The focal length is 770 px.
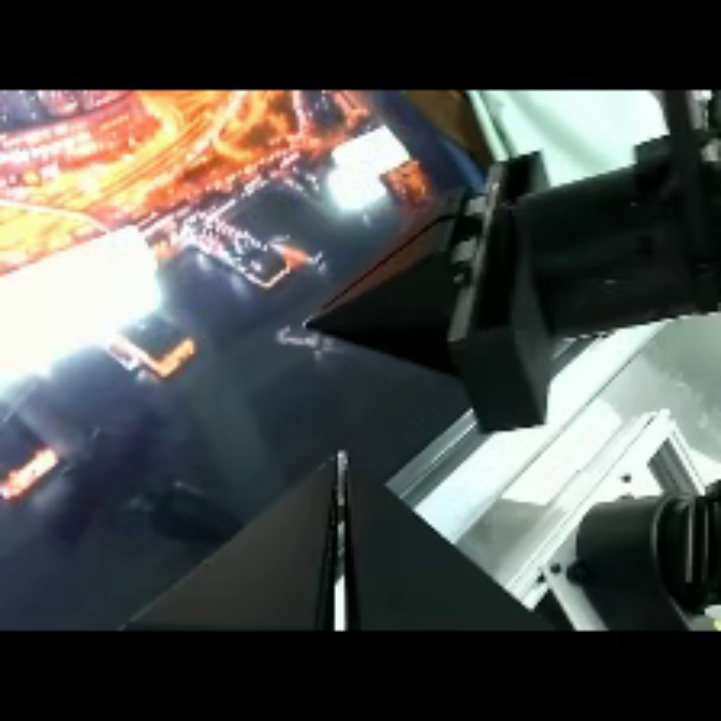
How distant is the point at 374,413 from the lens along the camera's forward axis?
0.529m

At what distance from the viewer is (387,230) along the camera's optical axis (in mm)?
576

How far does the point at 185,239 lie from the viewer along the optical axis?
0.481m

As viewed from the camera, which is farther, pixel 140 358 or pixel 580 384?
pixel 580 384

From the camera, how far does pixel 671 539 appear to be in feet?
1.822

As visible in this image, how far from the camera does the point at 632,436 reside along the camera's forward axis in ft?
2.221

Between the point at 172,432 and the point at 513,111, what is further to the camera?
the point at 513,111

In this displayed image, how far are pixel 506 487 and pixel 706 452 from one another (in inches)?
10.79

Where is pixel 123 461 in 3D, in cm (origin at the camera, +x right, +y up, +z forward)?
(-11.6, -4.9, 42.4)

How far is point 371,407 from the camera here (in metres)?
0.529

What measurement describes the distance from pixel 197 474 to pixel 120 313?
10.3 cm

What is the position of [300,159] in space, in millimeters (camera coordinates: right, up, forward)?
(-25, 151, 548)

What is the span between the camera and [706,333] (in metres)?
0.790

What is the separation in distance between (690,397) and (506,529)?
291 millimetres

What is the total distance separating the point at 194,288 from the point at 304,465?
12.9 cm

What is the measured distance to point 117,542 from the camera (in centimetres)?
41.0

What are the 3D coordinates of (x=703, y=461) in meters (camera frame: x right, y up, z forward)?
(0.350, -0.085, 0.736)

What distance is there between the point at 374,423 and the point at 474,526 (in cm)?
11.3

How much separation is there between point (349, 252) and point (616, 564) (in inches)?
11.94

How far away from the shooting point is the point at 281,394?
0.491 metres
